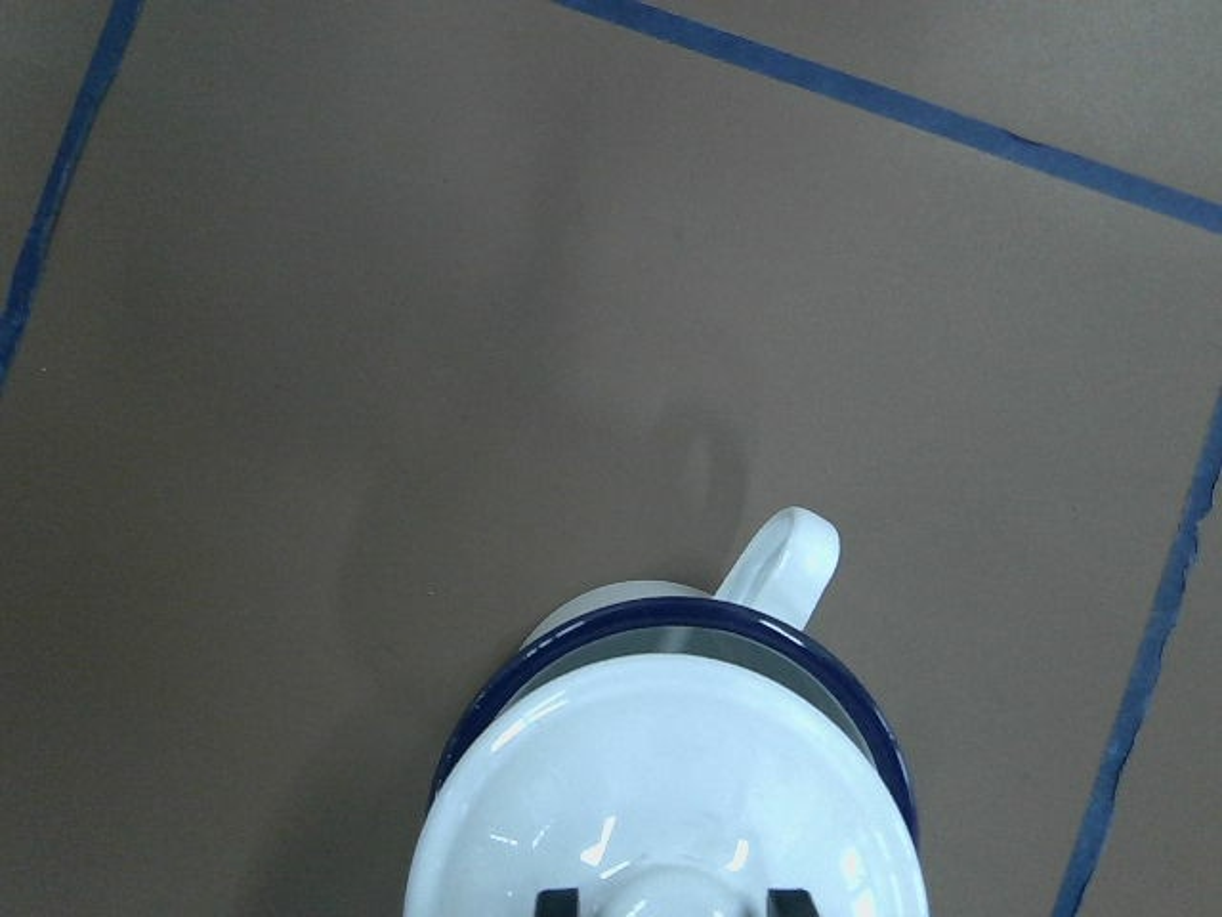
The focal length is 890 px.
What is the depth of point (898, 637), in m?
0.298
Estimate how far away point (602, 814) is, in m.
0.173
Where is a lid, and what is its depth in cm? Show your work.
Location: (655, 782)
Edges: (445, 785), (883, 785)
Size in the image = 883 − 445 = 438 px
Physical size ≈ 8.8 cm
Distance from the camera = focal length × physical size / size in the image = 890 × 8.8 / 438 = 17.9 cm
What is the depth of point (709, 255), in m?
0.299
